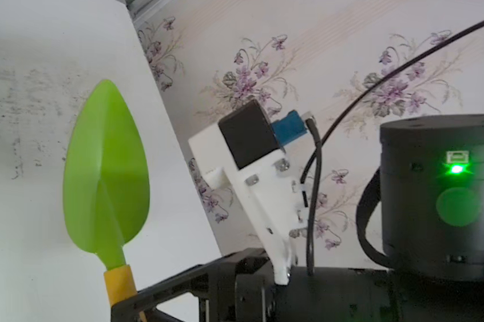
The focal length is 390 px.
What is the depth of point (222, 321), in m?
0.19
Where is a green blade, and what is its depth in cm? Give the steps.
Position in the image: (105, 185)
Edges: (106, 80), (106, 266)
Span in the image = 266 - 80 = 186 px
Real span ≈ 11.1 cm
Distance from the camera = focal length × real span / span in the image = 390 × 11.1 / 186 = 23.3 cm
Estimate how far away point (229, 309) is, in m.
0.19
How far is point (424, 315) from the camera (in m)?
0.17
